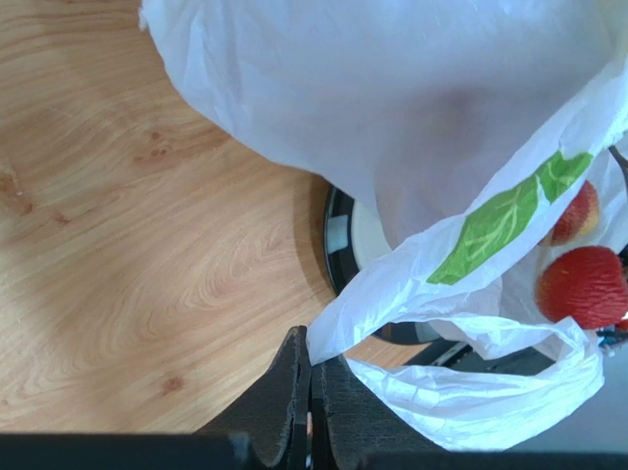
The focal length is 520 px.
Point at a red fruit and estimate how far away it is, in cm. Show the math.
Position in the image: (583, 290)
Opposite edges: (567, 252), (595, 329)
Apparent size = √((595 − 567)² + (329 − 252)²) = 82 px
Real size ≈ 3.7 cm
Depth = focal length × real size ÷ apparent size = 520 × 3.7 ÷ 82 = 23.5 cm
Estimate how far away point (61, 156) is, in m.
0.310
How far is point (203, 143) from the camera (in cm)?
35.1
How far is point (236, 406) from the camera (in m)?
0.091
